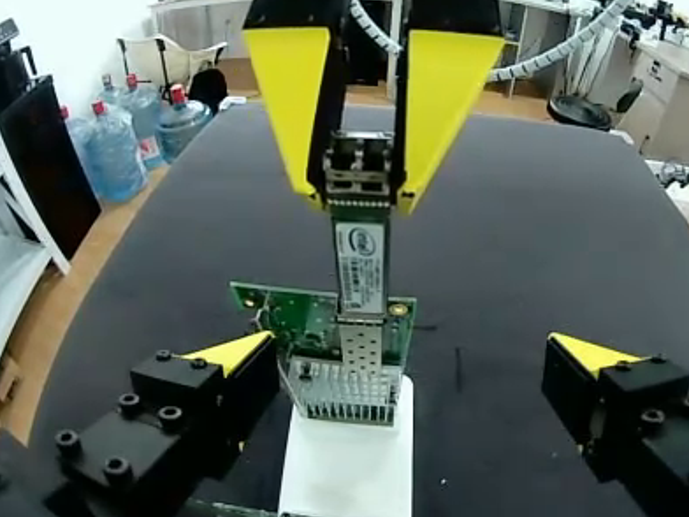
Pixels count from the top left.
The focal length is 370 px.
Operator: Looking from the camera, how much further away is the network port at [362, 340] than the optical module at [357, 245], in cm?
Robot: 3.2 cm.
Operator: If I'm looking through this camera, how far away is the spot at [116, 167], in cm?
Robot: 145.7 cm.
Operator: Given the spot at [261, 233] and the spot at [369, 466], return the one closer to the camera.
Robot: The spot at [369, 466].
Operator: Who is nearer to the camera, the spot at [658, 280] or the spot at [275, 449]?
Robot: The spot at [275, 449].
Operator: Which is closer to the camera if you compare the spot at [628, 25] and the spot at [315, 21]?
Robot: The spot at [315, 21].
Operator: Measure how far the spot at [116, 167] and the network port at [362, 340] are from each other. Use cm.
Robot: 175.3 cm.
